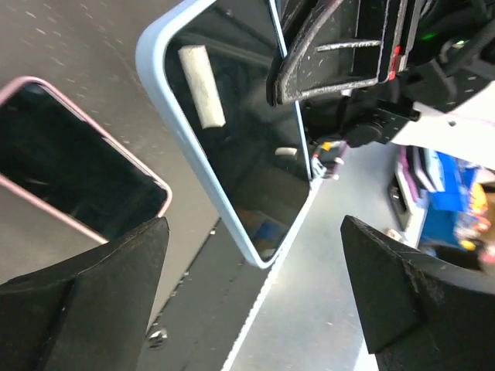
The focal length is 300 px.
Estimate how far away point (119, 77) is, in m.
0.27
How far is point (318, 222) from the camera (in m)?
0.49
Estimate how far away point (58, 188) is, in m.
0.23
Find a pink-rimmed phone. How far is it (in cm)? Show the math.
Location: (63, 162)
Endpoints: (35, 206), (102, 128)
Apparent size = sqrt((102 - 35)^2 + (206 - 128)^2) = 103 px
True size: about 7.8 cm
Depth = focal length * true size / apparent size = 300 * 7.8 / 103 = 22.7 cm
